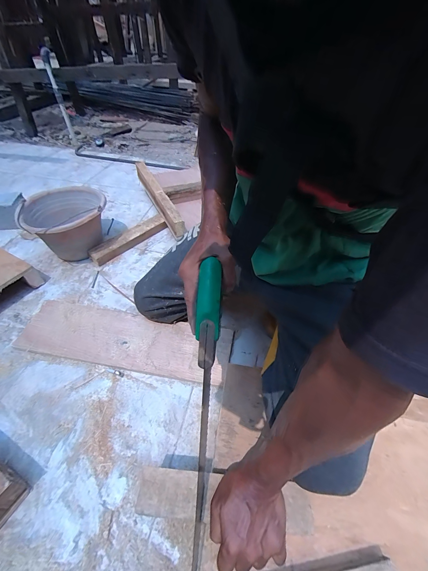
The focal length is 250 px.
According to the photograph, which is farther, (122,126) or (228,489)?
(122,126)

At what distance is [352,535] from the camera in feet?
1.157

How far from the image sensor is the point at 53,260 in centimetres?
84.7

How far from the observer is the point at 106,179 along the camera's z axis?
1260mm

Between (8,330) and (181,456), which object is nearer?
(181,456)

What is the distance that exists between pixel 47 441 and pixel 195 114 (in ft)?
7.596

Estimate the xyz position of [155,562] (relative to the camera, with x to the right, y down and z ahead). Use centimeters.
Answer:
(-9.0, 42.9, 38.3)

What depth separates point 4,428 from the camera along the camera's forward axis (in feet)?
1.649

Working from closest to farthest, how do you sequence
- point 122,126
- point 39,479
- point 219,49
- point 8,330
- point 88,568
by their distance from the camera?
1. point 219,49
2. point 88,568
3. point 39,479
4. point 8,330
5. point 122,126

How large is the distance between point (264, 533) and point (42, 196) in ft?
3.283

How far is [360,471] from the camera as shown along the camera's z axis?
12.83 inches

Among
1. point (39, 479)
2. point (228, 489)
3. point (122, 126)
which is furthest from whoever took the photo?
point (122, 126)

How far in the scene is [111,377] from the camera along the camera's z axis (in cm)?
57.5

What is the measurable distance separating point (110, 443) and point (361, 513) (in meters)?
0.440

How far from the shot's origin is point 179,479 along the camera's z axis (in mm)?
370

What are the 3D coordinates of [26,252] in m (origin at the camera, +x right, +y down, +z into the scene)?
(-0.650, -0.115, 0.860)

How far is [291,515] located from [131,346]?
44.8 centimetres

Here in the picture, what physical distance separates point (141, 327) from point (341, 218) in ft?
1.762

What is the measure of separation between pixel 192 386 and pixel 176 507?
23.1 centimetres

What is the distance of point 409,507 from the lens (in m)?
0.377

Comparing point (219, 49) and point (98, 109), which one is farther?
point (98, 109)

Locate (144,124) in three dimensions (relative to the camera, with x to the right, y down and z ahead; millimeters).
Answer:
(-582, -1353, 2071)

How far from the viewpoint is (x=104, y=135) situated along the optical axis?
182.3 cm
